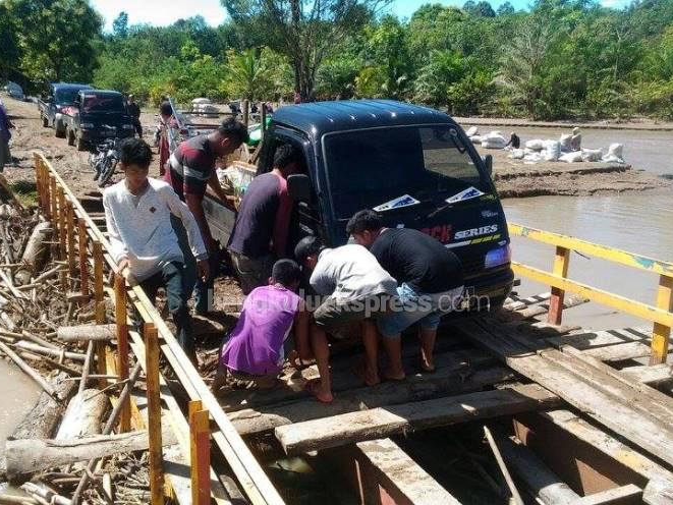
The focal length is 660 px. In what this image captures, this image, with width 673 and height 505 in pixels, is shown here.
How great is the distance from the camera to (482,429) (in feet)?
15.5

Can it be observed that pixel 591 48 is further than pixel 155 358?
Yes

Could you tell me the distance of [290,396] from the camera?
171 inches

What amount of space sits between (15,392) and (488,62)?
47.7 m

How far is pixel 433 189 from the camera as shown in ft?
16.8

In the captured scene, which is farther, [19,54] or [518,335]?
[19,54]

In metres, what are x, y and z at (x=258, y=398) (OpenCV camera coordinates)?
(-0.51, 0.95, 4.27)

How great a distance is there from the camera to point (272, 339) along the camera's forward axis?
4138mm

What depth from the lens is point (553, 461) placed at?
14.0ft

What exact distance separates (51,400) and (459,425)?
118 inches

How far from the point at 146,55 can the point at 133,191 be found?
61.5 metres

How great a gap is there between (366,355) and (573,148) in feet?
67.3

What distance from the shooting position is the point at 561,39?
42317 millimetres

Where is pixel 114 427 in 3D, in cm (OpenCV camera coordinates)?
(-138, 109, 413)

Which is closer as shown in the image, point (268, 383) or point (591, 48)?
point (268, 383)

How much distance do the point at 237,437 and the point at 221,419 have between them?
12 centimetres

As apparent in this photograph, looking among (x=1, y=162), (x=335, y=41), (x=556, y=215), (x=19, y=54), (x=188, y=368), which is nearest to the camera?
(x=188, y=368)

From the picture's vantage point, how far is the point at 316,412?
4101 millimetres

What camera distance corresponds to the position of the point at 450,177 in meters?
5.31

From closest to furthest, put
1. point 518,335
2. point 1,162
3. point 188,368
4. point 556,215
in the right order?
point 188,368, point 518,335, point 1,162, point 556,215

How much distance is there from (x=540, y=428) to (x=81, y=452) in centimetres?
286

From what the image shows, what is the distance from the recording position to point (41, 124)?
2592 cm

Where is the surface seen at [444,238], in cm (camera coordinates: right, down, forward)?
(82, -10, 497)
